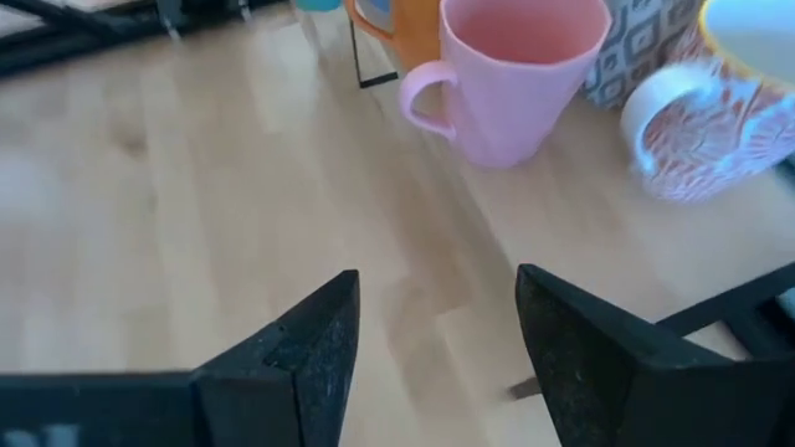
Suppose the camera were aimed squarely at the pink mug located at column 516, row 75. Which way, left or right, should it pan to center the patterned white mug located at column 708, row 124?
=> right
To line the pink mug located at column 516, row 75 up vertically with the patterned white mug located at column 708, row 124 in the picture, must the pink mug located at column 516, row 75 slide to the left?
=> no
